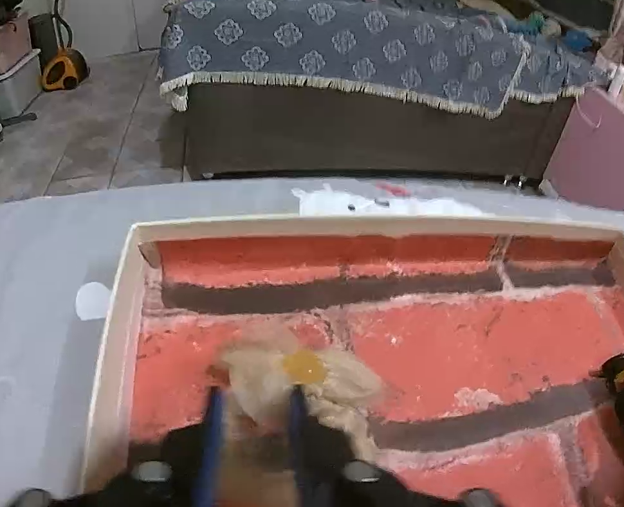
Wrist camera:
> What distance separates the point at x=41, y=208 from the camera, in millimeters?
223 millimeters.
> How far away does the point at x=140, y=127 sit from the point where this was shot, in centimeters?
180.5 centimeters.
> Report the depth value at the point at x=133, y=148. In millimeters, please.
1669 millimeters.
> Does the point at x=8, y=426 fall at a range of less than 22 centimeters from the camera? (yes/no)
Yes.
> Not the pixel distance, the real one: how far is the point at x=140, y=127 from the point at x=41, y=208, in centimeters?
182.5 centimeters.
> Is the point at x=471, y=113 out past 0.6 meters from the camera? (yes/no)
Yes.
